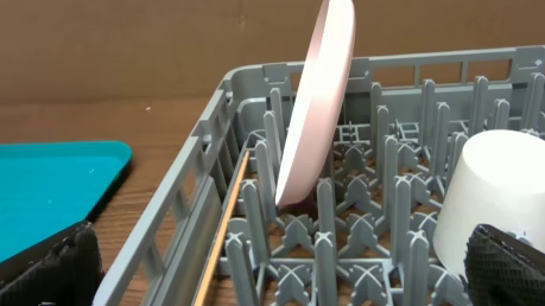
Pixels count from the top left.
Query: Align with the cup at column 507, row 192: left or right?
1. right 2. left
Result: 1
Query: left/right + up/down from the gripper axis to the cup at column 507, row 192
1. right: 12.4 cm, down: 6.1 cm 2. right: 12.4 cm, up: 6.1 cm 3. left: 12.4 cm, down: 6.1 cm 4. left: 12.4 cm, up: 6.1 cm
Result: 1
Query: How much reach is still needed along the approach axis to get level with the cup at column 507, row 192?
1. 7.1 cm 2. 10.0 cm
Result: 2
